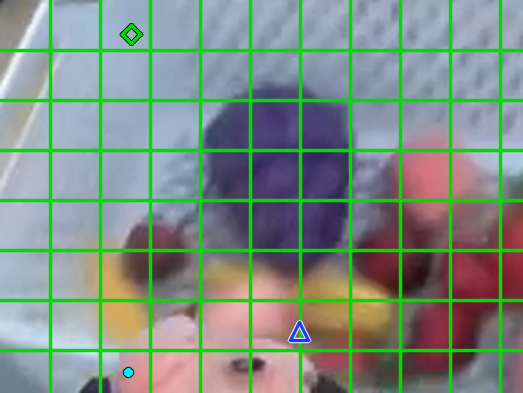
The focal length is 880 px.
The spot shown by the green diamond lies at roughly 12.3 in from the camera.
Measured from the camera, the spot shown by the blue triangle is 10.8 in away.
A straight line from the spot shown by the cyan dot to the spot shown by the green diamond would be 9.1 in long.
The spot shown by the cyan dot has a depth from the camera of 3.8 in.
